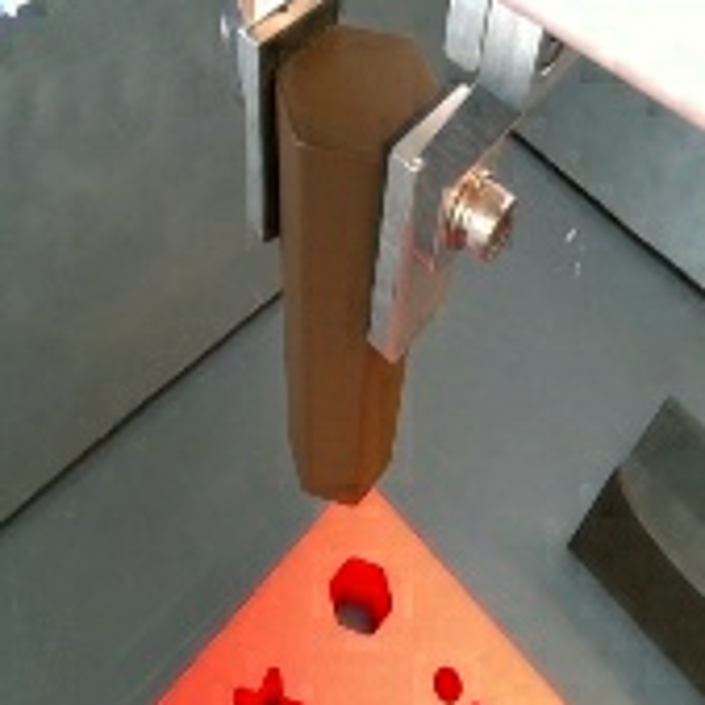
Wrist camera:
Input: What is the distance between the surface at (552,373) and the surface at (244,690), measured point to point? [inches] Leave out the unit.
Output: 11.8
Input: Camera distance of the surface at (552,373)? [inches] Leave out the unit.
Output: 20.0
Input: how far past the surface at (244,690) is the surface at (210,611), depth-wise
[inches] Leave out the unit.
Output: 2.6
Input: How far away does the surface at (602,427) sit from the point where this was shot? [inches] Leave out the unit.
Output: 19.3
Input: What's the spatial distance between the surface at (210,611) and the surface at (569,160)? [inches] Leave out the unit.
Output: 17.6
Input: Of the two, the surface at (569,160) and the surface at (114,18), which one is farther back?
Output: surface at (569,160)
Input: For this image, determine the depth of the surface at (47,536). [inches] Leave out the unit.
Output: 15.7
